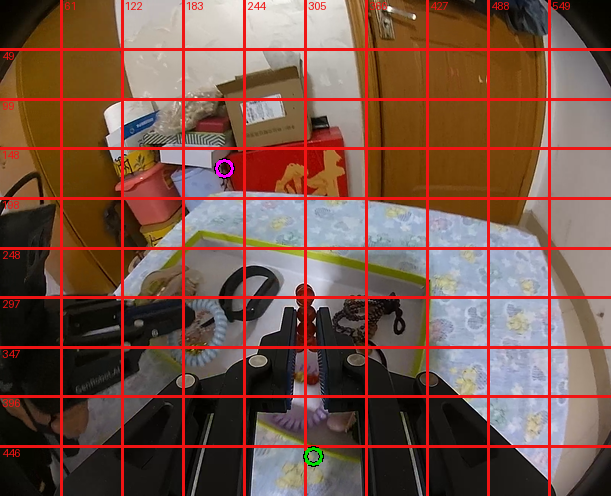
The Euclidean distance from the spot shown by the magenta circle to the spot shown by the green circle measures 805 mm.
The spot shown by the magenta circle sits 733 mm from the camera.
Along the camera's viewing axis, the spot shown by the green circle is 121 mm out.
